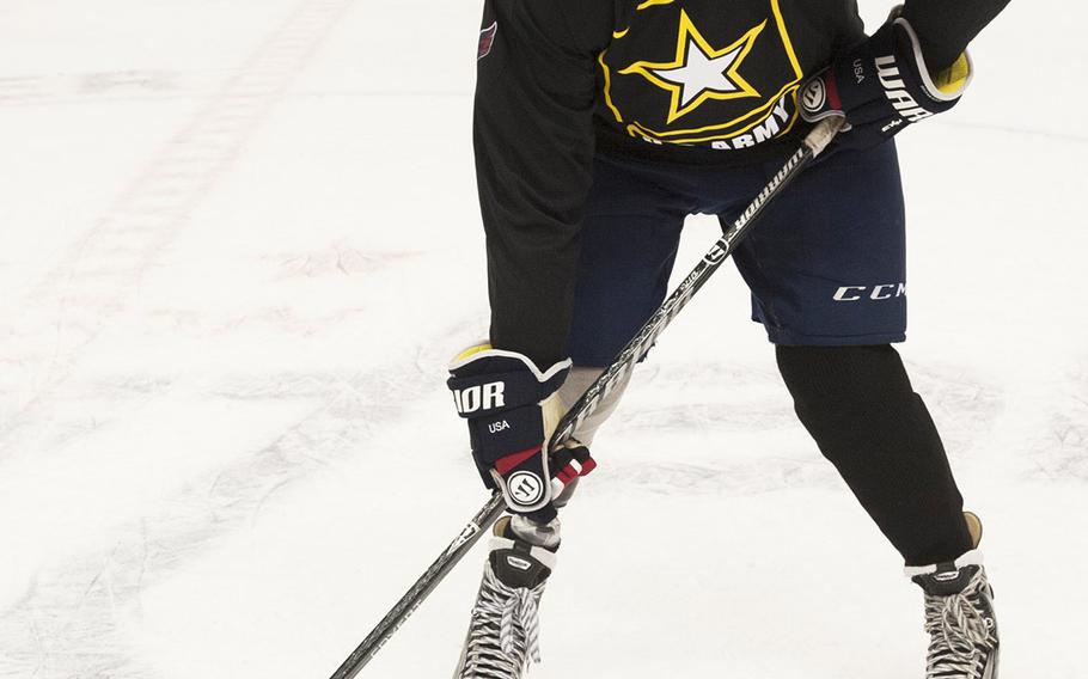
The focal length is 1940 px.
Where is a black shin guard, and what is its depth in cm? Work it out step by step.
Position in the image: (880, 445)
Edges: (816, 347), (954, 557)
Size in pixels = √((954 − 816)² + (557 − 347)²) = 251 px
Actual size ≈ 39.9 cm
Depth = focal length × actual size / size in pixels = 1940 × 39.9 / 251 = 308.4 cm
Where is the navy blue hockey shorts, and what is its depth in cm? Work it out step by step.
Position in the image: (778, 260)
Edges: (582, 255), (903, 245)
Size in pixels = √((903 − 582)² + (255 − 245)²) = 321 px
Actual size ≈ 50.6 cm
Depth = focal length × actual size / size in pixels = 1940 × 50.6 / 321 = 305.8 cm
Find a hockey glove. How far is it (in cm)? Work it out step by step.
Position in the image: (515, 427)
Edges: (481, 344), (554, 517)
Size in pixels = √((554 − 481)² + (517 − 344)²) = 188 px
Actual size ≈ 28.6 cm
Depth = focal length × actual size / size in pixels = 1940 × 28.6 / 188 = 295.1 cm
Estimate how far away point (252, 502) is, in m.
3.751
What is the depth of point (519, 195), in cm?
284.6
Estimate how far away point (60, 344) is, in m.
4.473
